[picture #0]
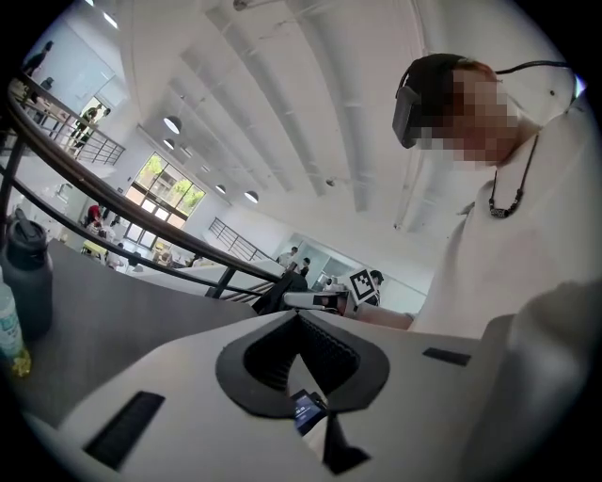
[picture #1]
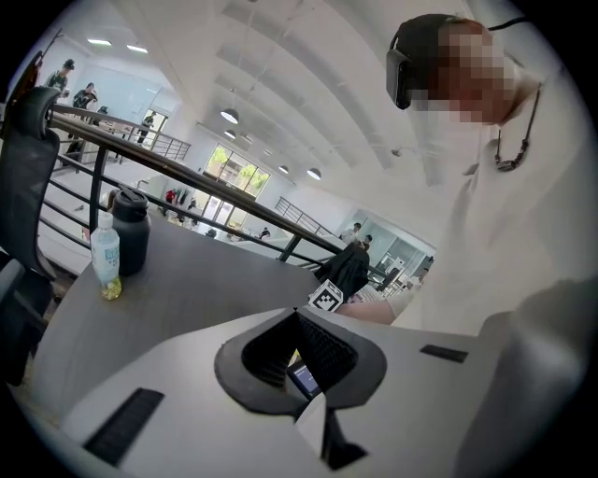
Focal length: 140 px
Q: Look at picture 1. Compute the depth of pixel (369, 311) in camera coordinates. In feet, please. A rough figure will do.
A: 1 ft
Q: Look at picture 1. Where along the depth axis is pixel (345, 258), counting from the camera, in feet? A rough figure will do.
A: 4 ft
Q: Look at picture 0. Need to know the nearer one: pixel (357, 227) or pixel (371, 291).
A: Pixel (371, 291)
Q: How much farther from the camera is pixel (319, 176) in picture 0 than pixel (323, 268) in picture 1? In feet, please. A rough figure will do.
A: 9 ft
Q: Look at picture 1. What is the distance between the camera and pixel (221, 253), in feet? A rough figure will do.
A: 2 ft
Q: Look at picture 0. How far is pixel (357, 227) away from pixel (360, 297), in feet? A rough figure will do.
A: 15 ft
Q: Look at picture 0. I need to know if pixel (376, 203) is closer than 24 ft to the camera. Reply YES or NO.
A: YES
